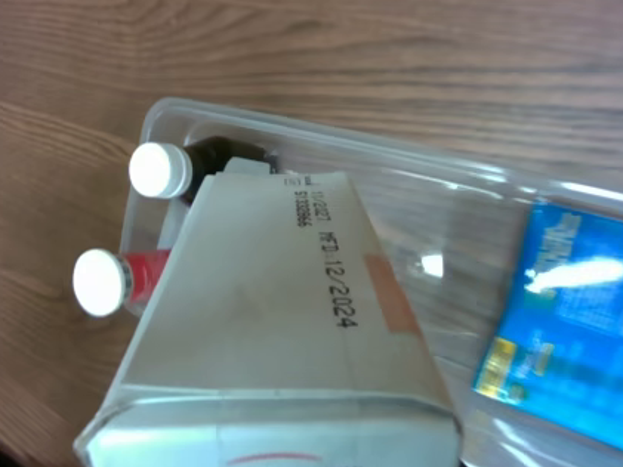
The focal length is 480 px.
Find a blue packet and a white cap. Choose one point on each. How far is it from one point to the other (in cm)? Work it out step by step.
Blue packet: pixel (610, 275), depth ≈ 23.7 cm
White cap: pixel (160, 163), depth ≈ 26.0 cm
Gap across the image ≈ 23.7 cm
Depth gap = 26.0 − 23.7 = 2.3 cm
Distance = √(gap across the image² + depth gap²) = √(23.7² + 2.3²) = 23.8 cm
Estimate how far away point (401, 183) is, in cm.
31.7
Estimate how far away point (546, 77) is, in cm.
27.8
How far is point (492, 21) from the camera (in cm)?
28.9
